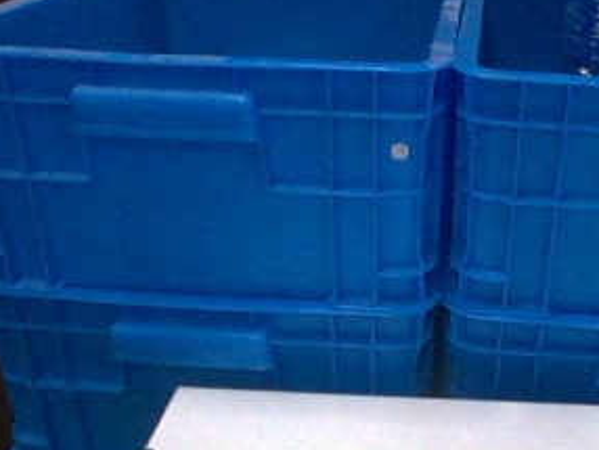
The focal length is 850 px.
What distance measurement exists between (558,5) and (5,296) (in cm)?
57.3

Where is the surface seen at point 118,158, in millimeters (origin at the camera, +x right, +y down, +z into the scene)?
(-104, -38, 527)

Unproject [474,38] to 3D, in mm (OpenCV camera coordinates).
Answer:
(113, -121, 547)

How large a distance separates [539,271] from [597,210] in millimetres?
55

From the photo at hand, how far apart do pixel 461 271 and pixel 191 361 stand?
0.608ft

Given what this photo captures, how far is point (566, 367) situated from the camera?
0.537 metres

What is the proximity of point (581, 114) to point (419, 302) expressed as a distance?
156 mm

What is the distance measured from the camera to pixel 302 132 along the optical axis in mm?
497

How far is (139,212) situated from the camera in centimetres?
54.1

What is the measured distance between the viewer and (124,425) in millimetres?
618

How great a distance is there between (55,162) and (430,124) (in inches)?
8.76

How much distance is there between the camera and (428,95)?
0.476 m

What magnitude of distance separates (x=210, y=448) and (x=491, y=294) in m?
0.196

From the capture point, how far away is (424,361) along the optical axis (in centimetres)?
56.1

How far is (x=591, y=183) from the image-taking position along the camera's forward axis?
0.482 m

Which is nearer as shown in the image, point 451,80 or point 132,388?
point 451,80

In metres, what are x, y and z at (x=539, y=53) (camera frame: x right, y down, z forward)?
(0.243, -0.176, 0.850)

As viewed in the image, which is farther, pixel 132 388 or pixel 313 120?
pixel 132 388

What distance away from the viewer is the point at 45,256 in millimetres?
567

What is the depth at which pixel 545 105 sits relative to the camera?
46.7cm
